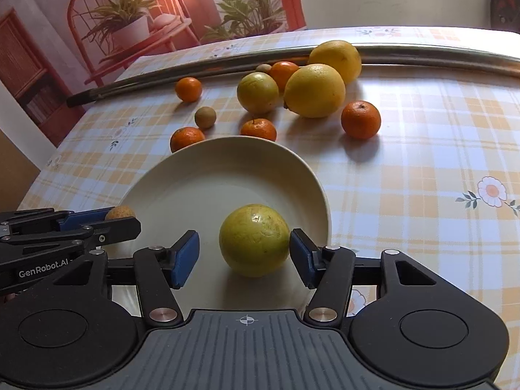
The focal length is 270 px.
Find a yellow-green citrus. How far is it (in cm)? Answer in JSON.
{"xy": [254, 239], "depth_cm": 13.3}
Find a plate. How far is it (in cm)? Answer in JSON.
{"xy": [220, 145], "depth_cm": 25.8}
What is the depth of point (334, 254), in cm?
9.1
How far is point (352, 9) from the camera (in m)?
1.115
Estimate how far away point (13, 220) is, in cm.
16.4
